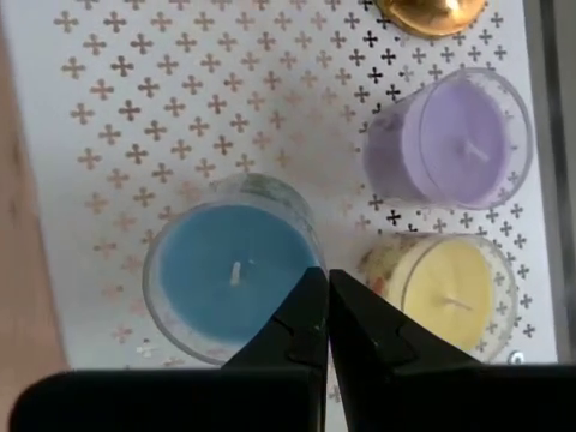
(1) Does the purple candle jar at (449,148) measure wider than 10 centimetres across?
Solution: No.
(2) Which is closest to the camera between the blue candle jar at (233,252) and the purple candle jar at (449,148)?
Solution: The blue candle jar.
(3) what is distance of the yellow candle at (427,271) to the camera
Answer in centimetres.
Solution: 13.8 centimetres.
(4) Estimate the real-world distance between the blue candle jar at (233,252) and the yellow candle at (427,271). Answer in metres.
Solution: 0.072 metres.
